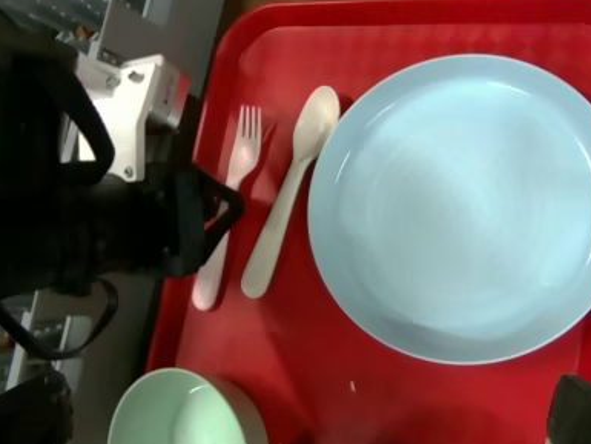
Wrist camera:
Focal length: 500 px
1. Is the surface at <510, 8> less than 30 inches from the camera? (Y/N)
Y.
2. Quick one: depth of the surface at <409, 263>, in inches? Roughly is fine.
12 inches from the camera.
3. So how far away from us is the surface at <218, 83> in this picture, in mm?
The camera is 395 millimetres from the surface at <218, 83>.
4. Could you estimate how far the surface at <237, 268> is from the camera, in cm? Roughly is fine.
That's 38 centimetres.
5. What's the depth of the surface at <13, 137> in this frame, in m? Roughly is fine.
Approximately 0.20 metres.
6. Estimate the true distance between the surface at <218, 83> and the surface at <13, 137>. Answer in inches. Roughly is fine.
Straight line: 9 inches.
